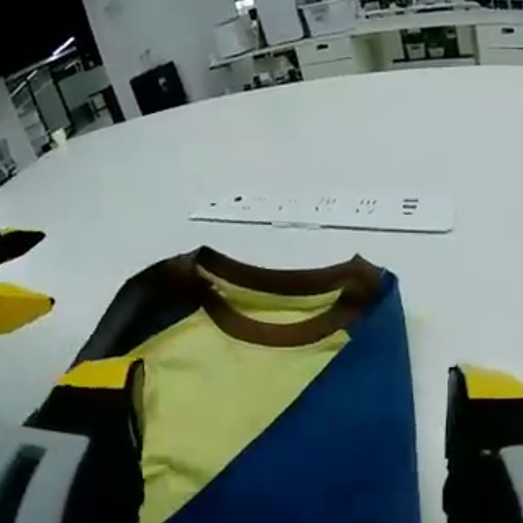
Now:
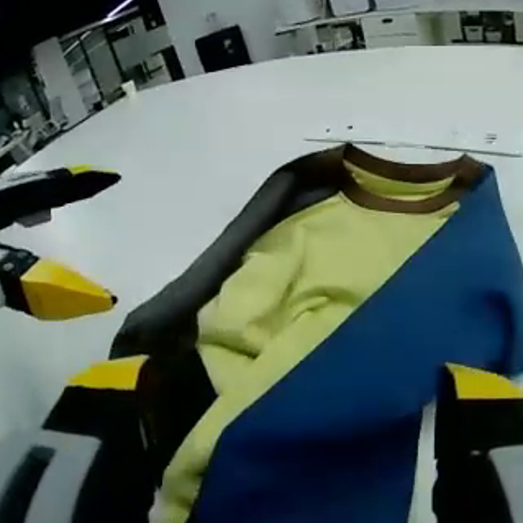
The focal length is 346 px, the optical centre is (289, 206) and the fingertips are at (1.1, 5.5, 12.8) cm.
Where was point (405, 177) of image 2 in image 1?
[281, 289]
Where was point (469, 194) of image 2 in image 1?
[363, 319]
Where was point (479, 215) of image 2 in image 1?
[376, 346]
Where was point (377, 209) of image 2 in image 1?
[242, 337]
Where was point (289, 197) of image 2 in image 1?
[140, 318]
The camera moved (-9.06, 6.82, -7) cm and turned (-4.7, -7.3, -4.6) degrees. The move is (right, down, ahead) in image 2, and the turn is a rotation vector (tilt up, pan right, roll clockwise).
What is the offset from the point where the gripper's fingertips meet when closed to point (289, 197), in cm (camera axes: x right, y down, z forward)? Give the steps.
Same point in image 1: (140, 318)
Lens distortion: too large to triangulate
Depth ≈ 33.0 cm
Right of the camera = (x − centre x) × depth ÷ focal length = (289 − 289) × 33.0 ÷ 346 = 0.0 cm
Down from the camera = (y − centre y) × depth ÷ focal length = (197 − 206) × 33.0 ÷ 346 = -0.9 cm
Offset = (right, down, depth) − fingertips = (0.0, -0.9, 33.0) − (1.1, 5.5, 12.8) = (-1.1, -6.4, 20.2) cm
Would closing now pinch that exact spot? no
